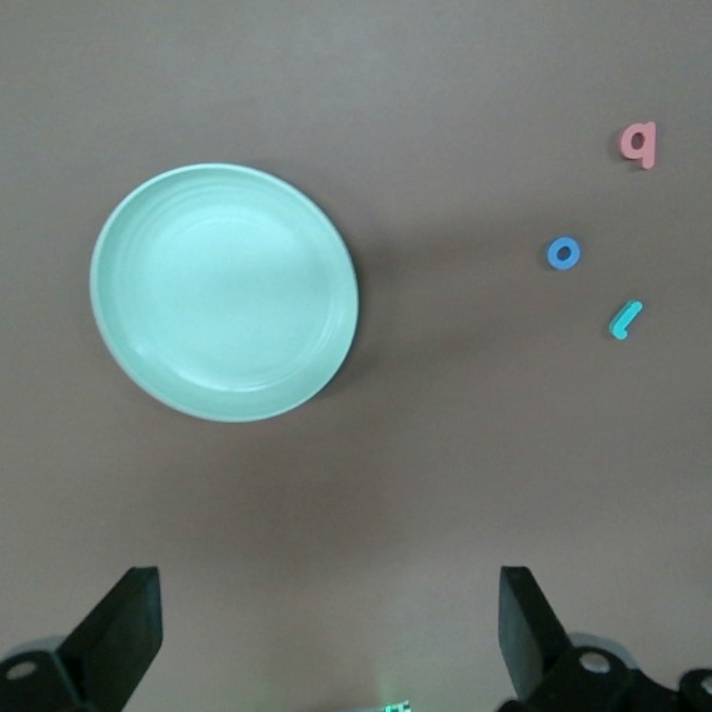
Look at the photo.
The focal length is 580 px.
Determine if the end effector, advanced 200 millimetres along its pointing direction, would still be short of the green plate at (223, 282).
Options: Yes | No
Yes
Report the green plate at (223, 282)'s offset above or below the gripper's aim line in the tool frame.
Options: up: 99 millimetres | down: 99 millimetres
up: 99 millimetres
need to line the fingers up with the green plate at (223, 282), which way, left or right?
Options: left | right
left
